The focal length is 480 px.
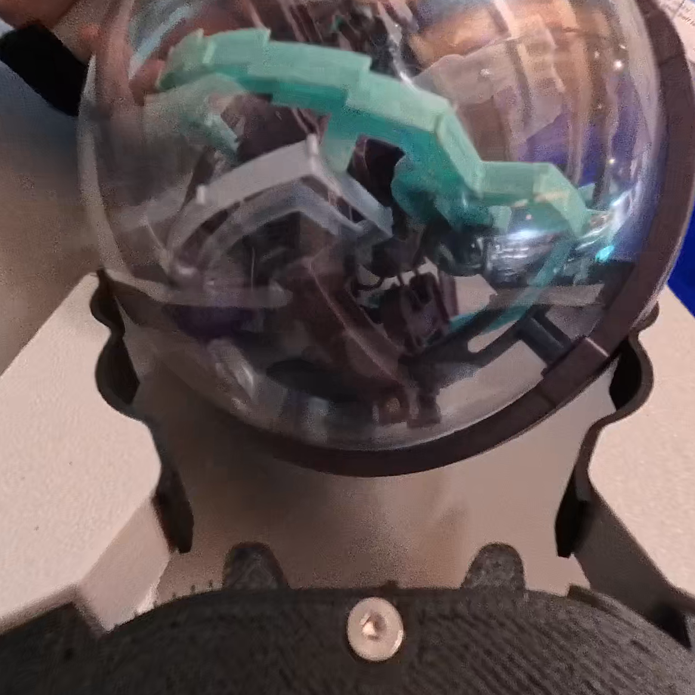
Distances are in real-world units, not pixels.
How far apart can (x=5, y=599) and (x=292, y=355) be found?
5.6 cm

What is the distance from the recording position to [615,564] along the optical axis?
0.067m

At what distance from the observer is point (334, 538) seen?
0.167 m

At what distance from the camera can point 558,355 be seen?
95 mm

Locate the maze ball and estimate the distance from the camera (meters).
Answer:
(377, 154), 0.084 meters

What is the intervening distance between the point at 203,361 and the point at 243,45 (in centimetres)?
6.4

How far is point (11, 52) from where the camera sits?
17.8 cm

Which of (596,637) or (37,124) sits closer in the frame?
(596,637)

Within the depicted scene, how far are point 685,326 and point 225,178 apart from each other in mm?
98

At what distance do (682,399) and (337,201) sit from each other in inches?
2.74

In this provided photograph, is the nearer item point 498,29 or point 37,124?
point 498,29

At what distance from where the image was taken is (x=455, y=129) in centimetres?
8.1

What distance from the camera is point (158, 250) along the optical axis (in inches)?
3.97

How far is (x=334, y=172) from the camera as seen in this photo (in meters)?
0.086

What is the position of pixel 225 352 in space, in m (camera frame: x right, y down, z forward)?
(-0.026, 0.000, 0.105)

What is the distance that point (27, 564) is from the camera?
2.54 inches

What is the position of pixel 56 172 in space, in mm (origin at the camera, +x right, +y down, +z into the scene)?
(-122, -76, 202)

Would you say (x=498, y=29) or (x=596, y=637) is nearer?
(x=596, y=637)
